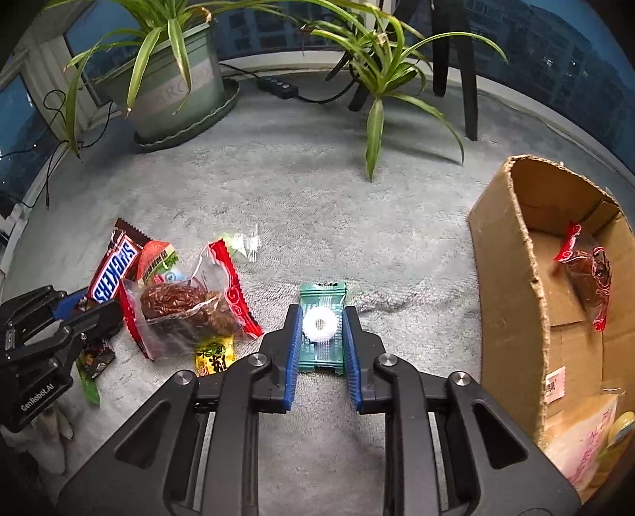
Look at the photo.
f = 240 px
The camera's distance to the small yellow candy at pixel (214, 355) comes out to 11.4 cm.
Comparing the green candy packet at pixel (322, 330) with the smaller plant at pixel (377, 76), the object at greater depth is the smaller plant.
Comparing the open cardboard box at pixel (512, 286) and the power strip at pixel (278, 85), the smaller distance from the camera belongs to the open cardboard box.
